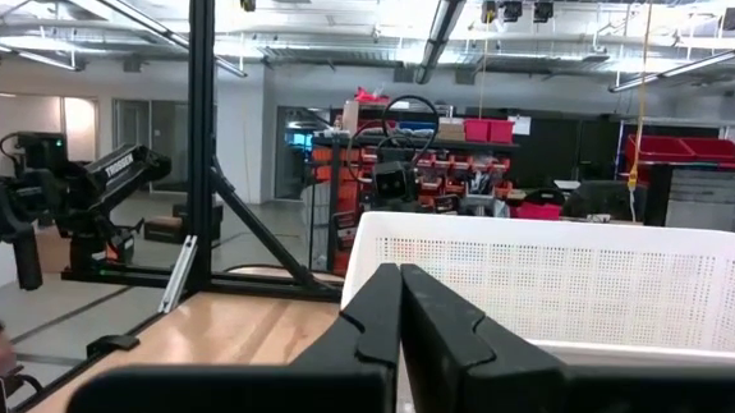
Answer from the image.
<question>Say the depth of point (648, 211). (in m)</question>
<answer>Approx. 2.33 meters.</answer>
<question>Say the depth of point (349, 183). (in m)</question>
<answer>Approx. 2.57 meters.</answer>
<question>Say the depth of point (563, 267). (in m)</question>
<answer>Approx. 0.41 meters.</answer>
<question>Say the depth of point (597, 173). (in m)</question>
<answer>Approx. 4.07 meters.</answer>
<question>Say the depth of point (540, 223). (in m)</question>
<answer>Approx. 0.41 meters.</answer>
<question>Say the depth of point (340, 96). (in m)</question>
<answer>Approx. 4.95 meters.</answer>
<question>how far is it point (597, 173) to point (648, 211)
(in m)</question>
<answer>Approx. 1.89 meters.</answer>
